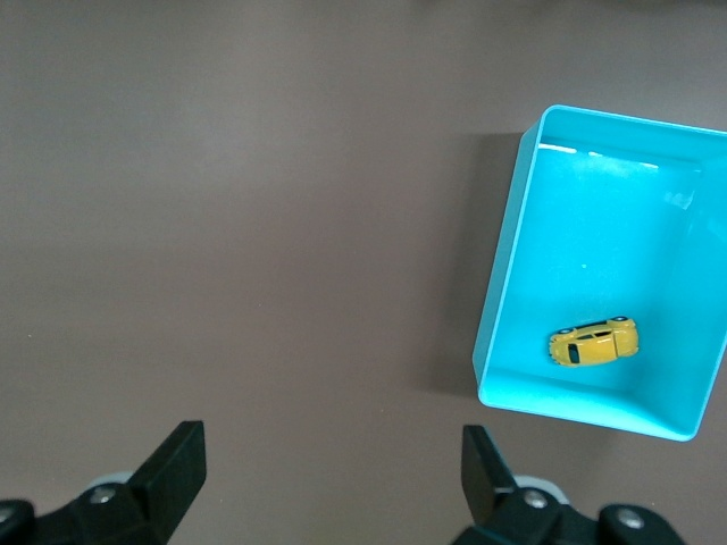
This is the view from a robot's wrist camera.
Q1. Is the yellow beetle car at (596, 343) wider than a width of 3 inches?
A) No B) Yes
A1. A

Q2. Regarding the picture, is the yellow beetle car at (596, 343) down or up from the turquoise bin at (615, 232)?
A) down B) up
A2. A

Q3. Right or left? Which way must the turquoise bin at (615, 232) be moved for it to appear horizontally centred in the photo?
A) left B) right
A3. A

